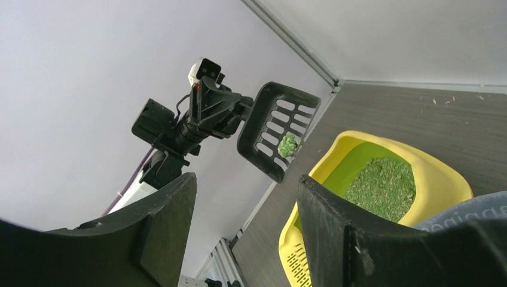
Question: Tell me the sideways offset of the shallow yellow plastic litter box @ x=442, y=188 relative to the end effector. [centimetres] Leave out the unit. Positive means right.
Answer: 28.2

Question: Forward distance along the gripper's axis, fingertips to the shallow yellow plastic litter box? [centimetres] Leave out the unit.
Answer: 10.9

